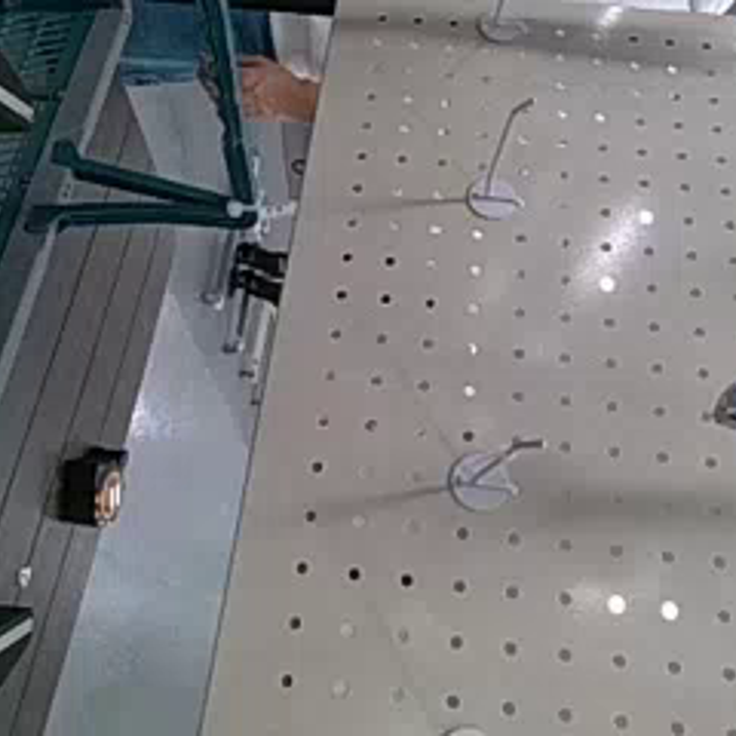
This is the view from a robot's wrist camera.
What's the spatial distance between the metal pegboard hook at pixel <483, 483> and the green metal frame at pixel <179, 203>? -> Somewhere around 23.3 centimeters.
